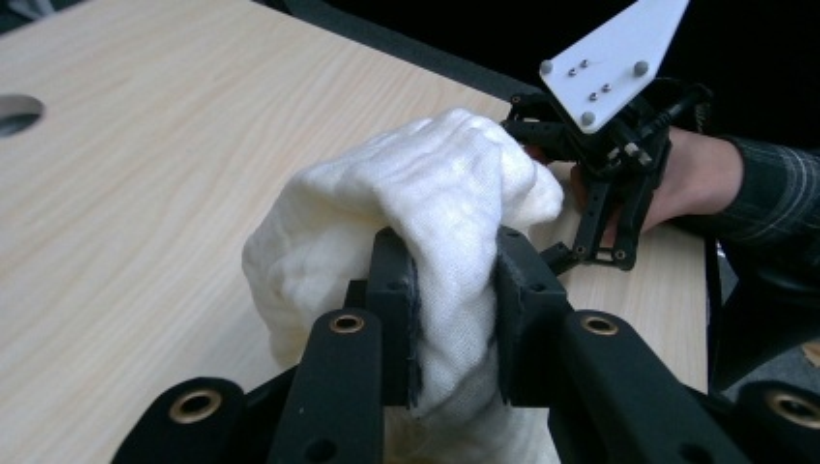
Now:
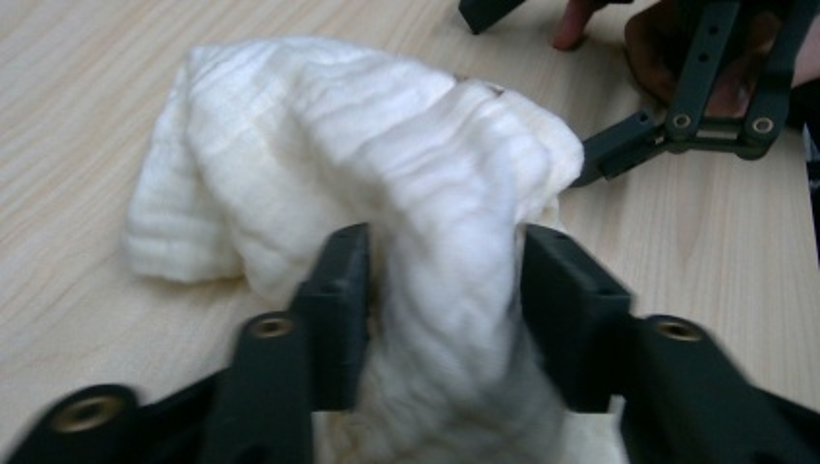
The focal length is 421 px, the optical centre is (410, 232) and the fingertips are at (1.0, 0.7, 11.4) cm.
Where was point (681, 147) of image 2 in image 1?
[587, 263]
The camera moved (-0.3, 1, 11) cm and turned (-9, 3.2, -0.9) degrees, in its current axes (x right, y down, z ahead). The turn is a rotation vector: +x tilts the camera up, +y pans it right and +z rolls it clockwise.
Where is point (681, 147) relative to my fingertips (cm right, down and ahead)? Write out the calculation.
Match in image 1: (587, 263)
Lens distortion: small
Corrected for the turn = (587, 263) rotated by (9, -3.2, 0.9) degrees = (560, 199)
Parallax in x = 560 − 681 = -121 px
Pixels from centre = 560 − 410 = 150 px
Depth = (focal length × move right − pixels from centre × move ahead) ÷ parallax = (421 × (-0.3) − 150 × 11) ÷ (-121) = (-126.3 − 1650) ÷ (-121) = -1776.3 ÷ (-121) = 14.7 cm
Right of the camera = (x − centre x) × depth ÷ focal length = (681 − 410) × 14.7 ÷ 421 = 9.5 cm
Down from the camera = (y − centre y) × depth ÷ focal length = (147 − 232) × 14.7 ÷ 421 = -3.0 cm
From the fingertips = (right, down, depth) − fingertips = (9.5, -3.0, 14.7) − (1.0, 0.7, 11.4) = (8.5, -3.7, 3.3) cm
Between the fingers? no
